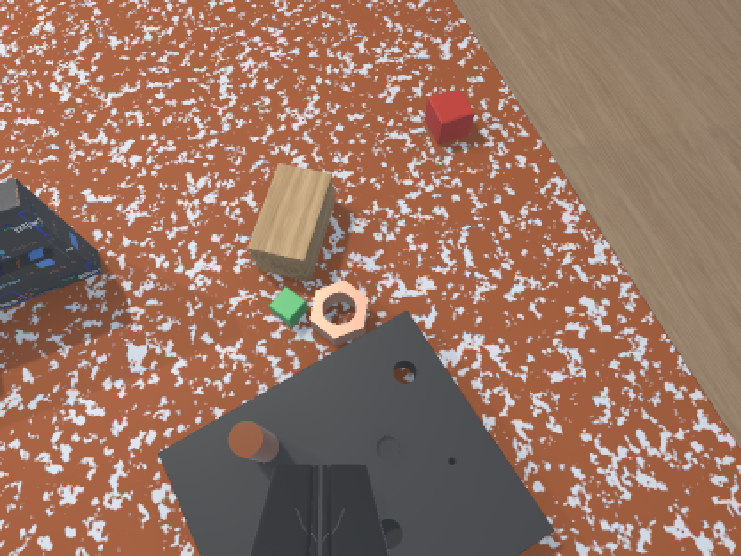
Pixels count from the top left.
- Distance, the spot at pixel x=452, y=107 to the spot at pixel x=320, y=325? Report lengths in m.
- Approx. 0.21 meters
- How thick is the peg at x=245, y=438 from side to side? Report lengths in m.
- Approx. 0.02 meters
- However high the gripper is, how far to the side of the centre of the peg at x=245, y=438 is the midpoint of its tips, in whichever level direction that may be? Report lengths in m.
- Approx. 0.06 meters
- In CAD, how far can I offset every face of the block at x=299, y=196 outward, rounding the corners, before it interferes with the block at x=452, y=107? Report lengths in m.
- Approx. 0.10 meters
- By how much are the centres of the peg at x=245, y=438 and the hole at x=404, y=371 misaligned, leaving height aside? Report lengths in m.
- Approx. 0.10 meters
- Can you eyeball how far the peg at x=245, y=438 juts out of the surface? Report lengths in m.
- Approx. 0.06 meters
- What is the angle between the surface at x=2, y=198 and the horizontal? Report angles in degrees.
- Approx. 0 deg
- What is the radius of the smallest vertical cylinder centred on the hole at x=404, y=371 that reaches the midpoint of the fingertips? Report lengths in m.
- Approx. 0.08 meters
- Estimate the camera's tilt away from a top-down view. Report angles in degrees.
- Approx. 23 deg
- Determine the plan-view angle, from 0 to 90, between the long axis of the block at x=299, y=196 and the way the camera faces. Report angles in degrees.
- Approx. 13 deg
